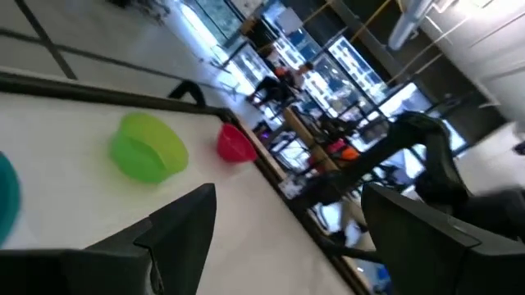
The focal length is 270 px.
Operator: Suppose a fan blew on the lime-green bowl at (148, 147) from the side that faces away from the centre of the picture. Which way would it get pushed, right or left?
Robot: right
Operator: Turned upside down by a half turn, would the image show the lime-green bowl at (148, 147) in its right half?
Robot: yes
